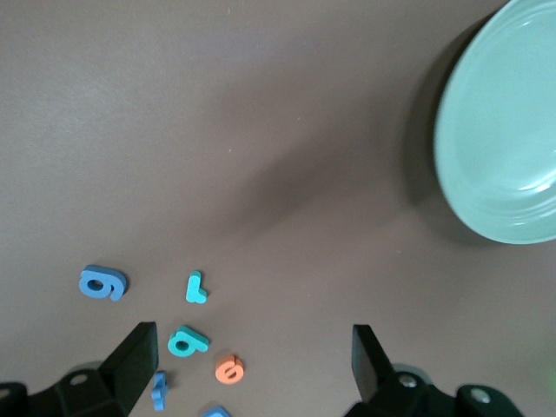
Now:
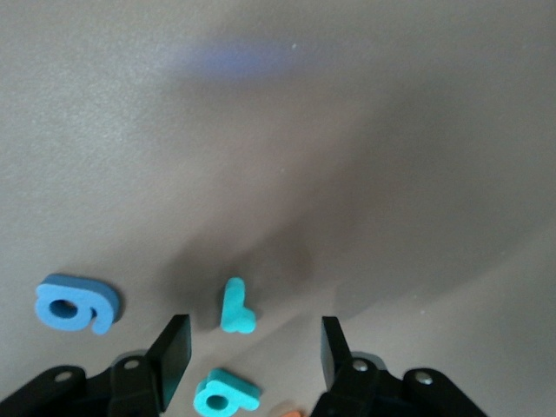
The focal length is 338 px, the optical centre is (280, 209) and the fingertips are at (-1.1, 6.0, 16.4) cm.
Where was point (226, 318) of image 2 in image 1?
[189, 294]
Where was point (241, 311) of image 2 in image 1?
[198, 290]
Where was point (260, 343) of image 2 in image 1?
[210, 310]
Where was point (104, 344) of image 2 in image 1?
[116, 307]
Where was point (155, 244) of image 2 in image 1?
[151, 242]
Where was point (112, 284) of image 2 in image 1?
[124, 271]
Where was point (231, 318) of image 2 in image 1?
[192, 294]
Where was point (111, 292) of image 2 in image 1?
[123, 277]
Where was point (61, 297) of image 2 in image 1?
[94, 278]
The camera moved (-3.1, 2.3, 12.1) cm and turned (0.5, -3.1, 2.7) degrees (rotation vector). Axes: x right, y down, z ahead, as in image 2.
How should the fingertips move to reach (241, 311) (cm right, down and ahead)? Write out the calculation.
Same point in image 1: (198, 290)
Lens distortion: small
Corrected for the turn = (198, 290) rotated by (-0.5, 3.1, -2.7) degrees = (221, 296)
Disparity in x = 221 − 241 = -20 px
Pixels from centre = 221 − 280 = -59 px
Depth = (focal length × move right − pixels from centre × move ahead) / disparity = (338 × (-3.1) − (-59) × 12.1) / (-20) = (-1047.8 − (-713.9)) / (-20) = -333.9 / (-20) = 16.7 cm
Right of the camera = (x − centre x) × depth / focal length = (241 − 280) × 16.7 / 338 = -1.9 cm
Down from the camera = (y − centre y) × depth / focal length = (311 − 209) × 16.7 / 338 = 5.0 cm
Offset = (right, down, depth) − fingertips = (-1.9, 5.0, 16.7) − (-1.1, 6.0, 16.4) = (-0.8, -1.0, 0.3) cm
If I closed now, would that point be between the fingertips? maybe
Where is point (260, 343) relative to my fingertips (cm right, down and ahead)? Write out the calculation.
Same point in image 1: (210, 310)
Lens distortion: small
Corrected for the turn = (210, 310) rotated by (-0.5, 3.1, -2.7) degrees = (234, 315)
Disparity in y = 315 − 343 = -28 px
Pixels from centre = 315 − 209 = 106 px
Depth = (focal length × move down − pixels from centre × move ahead) / disparity = (338 × 2.3 − 106 × 12.1) / (-28) = (777.4 − 1282.6) / (-28) = -505.2 / (-28) = 18.0 cm
Right of the camera = (x − centre x) × depth / focal length = (260 − 280) × 18.0 / 338 = -1.1 cm
Down from the camera = (y − centre y) × depth / focal length = (343 − 209) × 18.0 / 338 = 7.1 cm
Offset = (right, down, depth) − fingertips = (-1.1, 7.1, 18.0) − (-1.1, 6.0, 16.4) = (0.0, 1.1, 1.6) cm
If I closed now, would that point be between the fingertips? maybe
